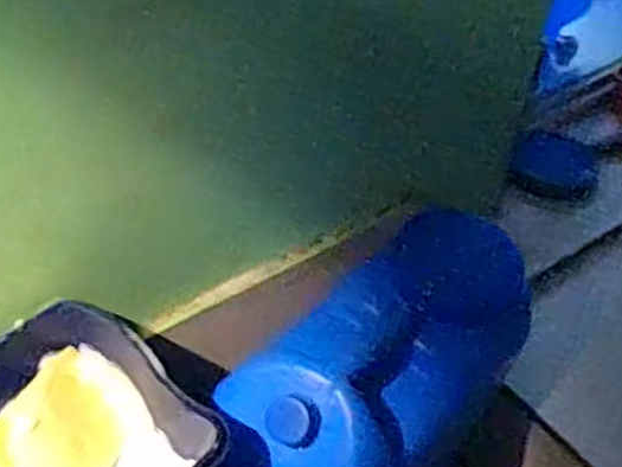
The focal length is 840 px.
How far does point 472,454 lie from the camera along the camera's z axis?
0.956 meters

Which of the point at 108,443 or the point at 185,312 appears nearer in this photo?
the point at 108,443

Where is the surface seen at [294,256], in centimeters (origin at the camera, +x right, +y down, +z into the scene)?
(-1.7, 2.4, 86.0)

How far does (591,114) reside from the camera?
1.385 meters

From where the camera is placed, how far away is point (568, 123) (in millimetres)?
1383

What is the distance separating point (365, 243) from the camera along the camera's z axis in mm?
904

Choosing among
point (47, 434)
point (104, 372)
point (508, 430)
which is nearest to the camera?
point (47, 434)

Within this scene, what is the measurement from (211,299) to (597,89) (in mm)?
833

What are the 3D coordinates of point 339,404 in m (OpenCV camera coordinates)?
(0.022, 0.135, 0.661)

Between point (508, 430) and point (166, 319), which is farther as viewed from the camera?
point (508, 430)

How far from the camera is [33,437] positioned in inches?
24.29

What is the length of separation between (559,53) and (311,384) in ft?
2.829

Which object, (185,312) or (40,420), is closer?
(40,420)

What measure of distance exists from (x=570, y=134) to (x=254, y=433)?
35.85 inches

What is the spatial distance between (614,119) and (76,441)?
105.1 cm

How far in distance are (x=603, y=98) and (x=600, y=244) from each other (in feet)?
1.169

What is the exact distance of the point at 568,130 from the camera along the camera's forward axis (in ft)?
4.524

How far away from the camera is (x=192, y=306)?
803mm

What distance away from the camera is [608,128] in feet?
4.528

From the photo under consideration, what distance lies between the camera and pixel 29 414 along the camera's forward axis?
2.049ft

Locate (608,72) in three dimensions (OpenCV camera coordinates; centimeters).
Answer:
(46.6, -25.0, 135.9)

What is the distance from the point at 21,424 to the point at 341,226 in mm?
394

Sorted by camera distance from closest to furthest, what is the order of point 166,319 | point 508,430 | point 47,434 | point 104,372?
point 47,434, point 104,372, point 166,319, point 508,430
